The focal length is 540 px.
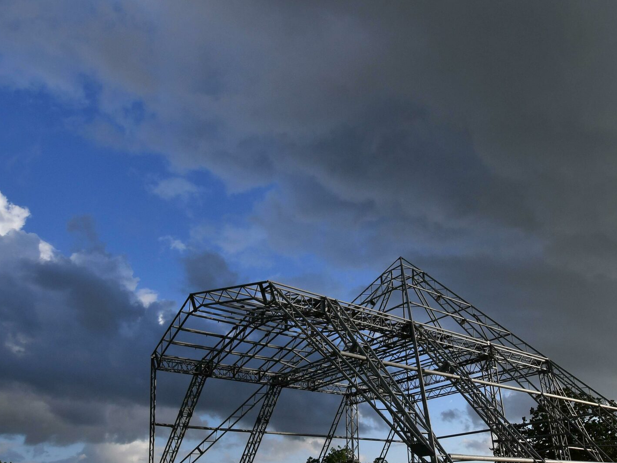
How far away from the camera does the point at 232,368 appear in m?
28.0

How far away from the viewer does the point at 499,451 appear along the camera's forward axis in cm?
2186

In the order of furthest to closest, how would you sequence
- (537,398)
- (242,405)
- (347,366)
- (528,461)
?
(242,405) → (537,398) → (347,366) → (528,461)

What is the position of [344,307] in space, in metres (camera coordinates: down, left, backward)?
(3.19, -1.50, -20.87)

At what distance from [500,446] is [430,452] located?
8661 millimetres

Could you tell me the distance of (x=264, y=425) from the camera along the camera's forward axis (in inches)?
1138

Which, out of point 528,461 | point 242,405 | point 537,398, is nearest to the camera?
point 528,461

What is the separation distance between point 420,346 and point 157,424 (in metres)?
13.2

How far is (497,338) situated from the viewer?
82.8 feet

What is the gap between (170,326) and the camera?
2389 cm

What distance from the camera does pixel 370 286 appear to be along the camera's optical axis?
2599 centimetres

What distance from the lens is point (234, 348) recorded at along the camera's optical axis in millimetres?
26074

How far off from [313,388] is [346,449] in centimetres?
460

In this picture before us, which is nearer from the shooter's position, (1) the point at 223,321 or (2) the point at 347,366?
(2) the point at 347,366

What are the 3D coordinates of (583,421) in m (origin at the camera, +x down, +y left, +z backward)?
(10.12, -14.35, -26.12)

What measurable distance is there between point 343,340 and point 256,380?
36.6 feet

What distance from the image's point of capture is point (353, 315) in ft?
69.8

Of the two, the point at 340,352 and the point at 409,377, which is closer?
the point at 340,352

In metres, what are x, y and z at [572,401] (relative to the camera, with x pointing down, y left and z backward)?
(8.06, -12.18, -23.24)

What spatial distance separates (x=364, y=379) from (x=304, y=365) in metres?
12.7

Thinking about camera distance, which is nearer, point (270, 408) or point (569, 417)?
point (569, 417)

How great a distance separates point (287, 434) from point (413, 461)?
515 inches

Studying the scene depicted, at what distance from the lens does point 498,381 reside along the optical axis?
25197 millimetres
